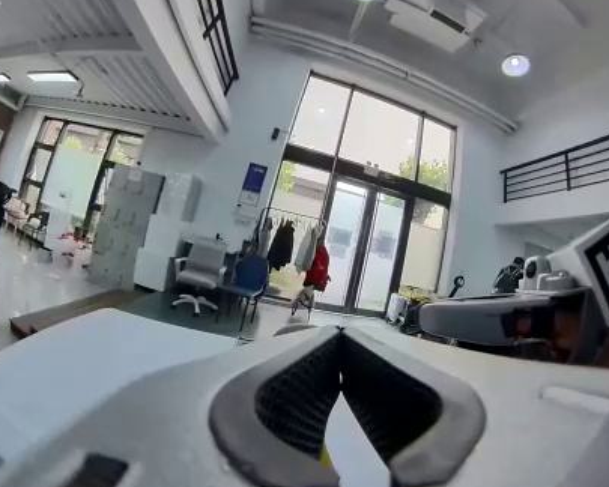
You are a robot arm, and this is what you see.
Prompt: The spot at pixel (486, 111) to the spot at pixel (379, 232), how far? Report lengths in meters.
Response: 3.84 m.

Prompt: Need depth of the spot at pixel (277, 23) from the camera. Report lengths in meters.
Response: 3.06 m.

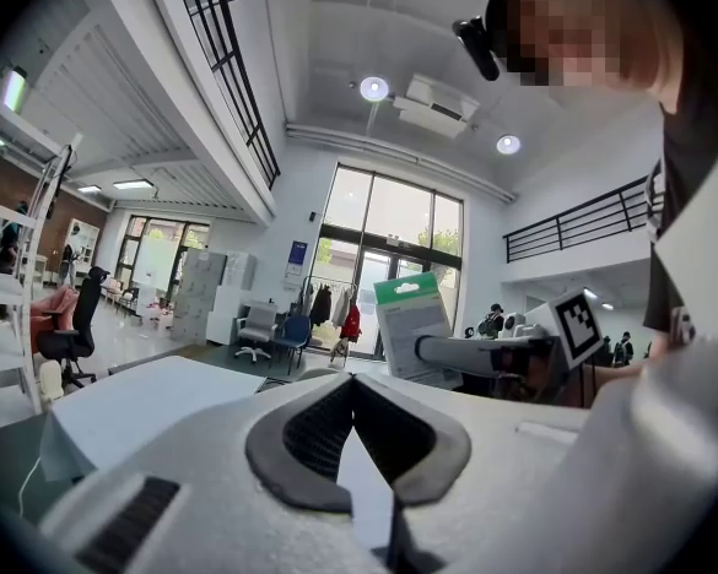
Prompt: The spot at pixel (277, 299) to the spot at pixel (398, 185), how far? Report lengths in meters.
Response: 4.02 m.

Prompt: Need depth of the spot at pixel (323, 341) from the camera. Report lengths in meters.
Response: 3.77 m.

